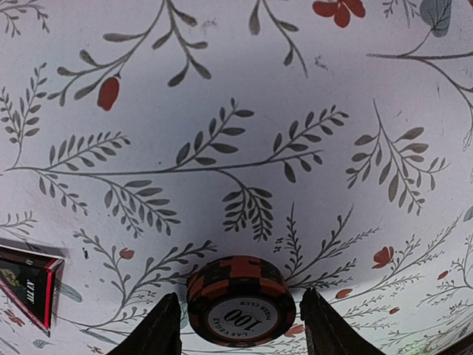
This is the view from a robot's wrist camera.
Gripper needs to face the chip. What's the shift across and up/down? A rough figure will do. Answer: left by 0 mm / up by 13 mm
